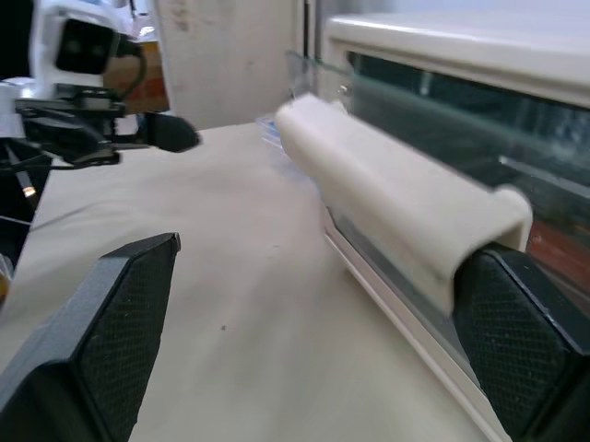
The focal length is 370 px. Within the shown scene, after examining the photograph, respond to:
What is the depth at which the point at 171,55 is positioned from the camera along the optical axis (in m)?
0.795

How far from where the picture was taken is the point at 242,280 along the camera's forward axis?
0.308 meters

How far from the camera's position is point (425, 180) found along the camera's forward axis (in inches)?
4.07

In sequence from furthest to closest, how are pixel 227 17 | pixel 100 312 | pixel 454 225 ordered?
pixel 227 17
pixel 454 225
pixel 100 312

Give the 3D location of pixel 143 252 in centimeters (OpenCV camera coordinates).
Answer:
(-3.2, 0.7, 8.0)

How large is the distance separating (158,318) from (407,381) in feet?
0.645

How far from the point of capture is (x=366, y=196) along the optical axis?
0.372 feet

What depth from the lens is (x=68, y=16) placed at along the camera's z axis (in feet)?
0.732

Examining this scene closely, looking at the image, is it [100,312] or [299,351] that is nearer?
[100,312]

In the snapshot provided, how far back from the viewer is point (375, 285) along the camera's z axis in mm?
241

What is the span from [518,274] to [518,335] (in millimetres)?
11

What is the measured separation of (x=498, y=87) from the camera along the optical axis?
135mm

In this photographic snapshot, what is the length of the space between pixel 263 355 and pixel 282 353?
1.3cm

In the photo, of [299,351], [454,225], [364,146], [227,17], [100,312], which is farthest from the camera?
[227,17]

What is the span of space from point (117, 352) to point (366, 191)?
80 millimetres

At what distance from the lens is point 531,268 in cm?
7.2

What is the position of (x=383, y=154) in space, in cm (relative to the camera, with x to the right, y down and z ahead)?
(3.2, -2.3, 12.4)

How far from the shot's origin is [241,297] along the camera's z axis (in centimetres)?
29.1

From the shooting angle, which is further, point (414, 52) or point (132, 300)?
point (414, 52)

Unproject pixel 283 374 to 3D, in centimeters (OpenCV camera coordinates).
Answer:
(-0.4, 10.0, 23.6)

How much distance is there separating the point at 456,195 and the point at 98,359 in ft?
0.287

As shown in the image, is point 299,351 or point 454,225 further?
point 299,351

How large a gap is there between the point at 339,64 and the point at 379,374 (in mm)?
204
